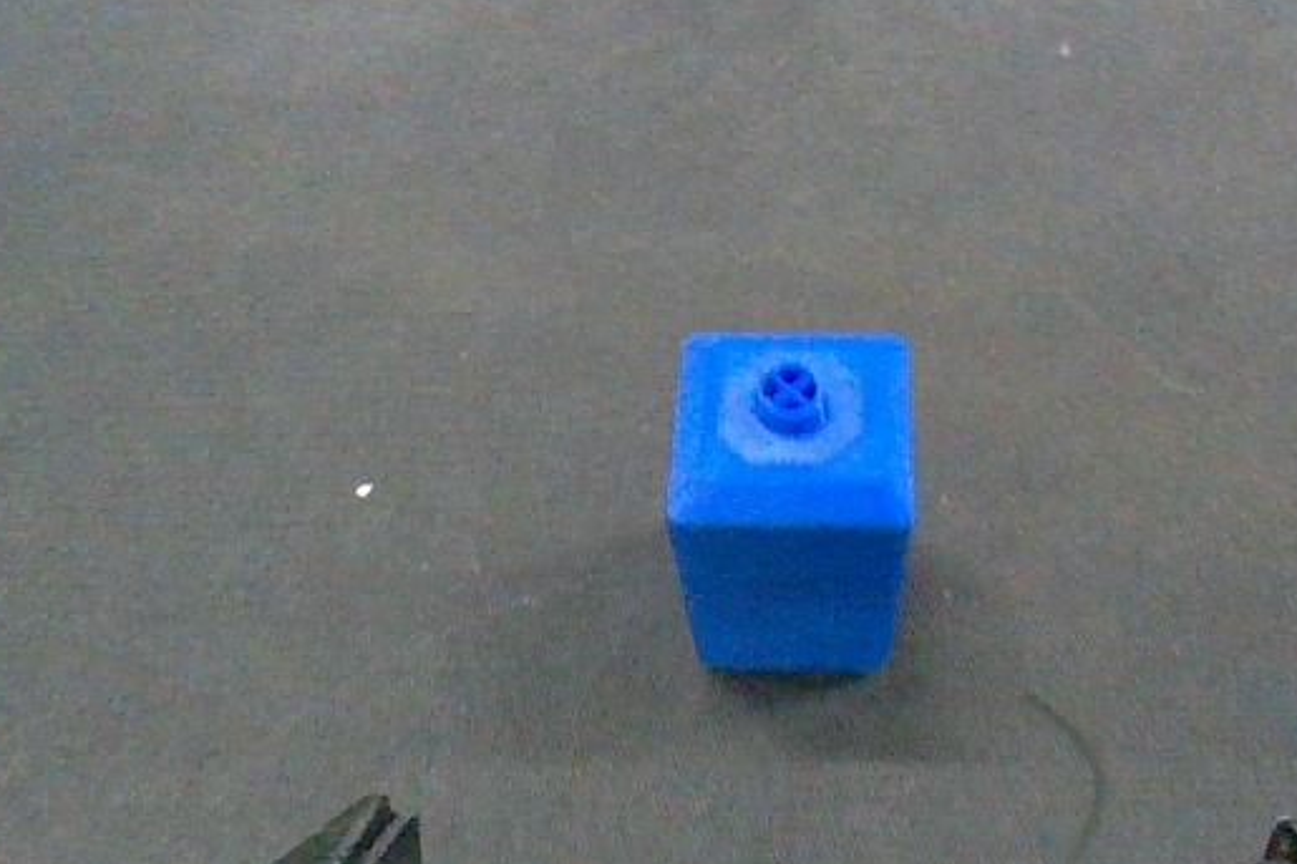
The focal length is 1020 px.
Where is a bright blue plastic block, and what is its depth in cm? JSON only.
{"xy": [792, 447], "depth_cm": 19.5}
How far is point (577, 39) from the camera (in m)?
0.398
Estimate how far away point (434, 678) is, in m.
0.251
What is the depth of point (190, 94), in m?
0.390
